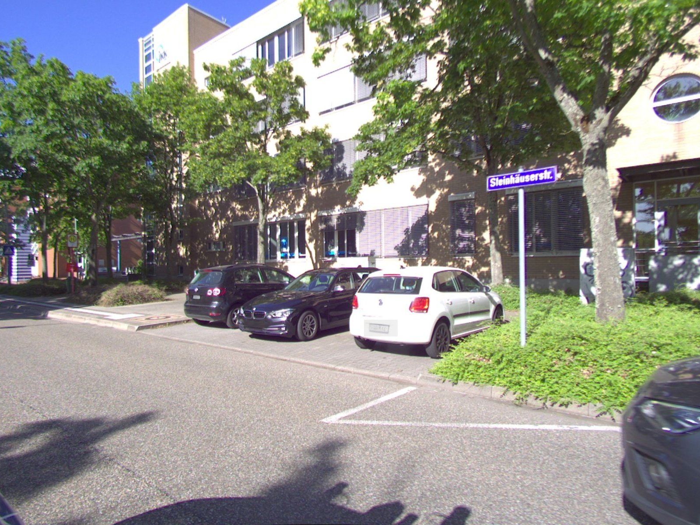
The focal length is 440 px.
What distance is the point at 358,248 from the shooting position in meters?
22.1

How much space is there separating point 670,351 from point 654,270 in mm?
10238

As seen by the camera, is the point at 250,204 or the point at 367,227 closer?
the point at 367,227

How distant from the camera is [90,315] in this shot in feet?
45.7

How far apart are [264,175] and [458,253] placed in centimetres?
866

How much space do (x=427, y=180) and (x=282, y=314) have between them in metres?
12.9

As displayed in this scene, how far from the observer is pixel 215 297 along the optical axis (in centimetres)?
1057

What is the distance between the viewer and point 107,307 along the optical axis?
16410 mm

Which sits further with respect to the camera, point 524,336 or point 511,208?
point 511,208

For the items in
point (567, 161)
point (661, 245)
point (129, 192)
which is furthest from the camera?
point (129, 192)

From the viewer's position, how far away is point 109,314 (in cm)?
1422

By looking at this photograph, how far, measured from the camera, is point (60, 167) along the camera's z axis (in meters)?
17.6

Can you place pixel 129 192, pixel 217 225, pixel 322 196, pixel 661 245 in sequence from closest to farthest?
1. pixel 661 245
2. pixel 322 196
3. pixel 129 192
4. pixel 217 225

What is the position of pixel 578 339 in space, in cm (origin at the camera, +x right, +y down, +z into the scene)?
(274, 90, 547)

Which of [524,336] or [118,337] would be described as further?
[118,337]

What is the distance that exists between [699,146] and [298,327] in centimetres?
1369

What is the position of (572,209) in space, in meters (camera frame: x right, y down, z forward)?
(7.92, -1.85, 16.21)

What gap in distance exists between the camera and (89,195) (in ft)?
70.4

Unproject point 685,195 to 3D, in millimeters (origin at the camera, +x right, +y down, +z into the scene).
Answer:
(10453, -2030, 14445)

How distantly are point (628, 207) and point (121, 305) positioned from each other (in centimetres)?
1850

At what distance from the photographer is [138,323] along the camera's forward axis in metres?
11.7

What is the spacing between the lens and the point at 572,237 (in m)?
16.2

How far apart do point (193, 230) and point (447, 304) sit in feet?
88.6
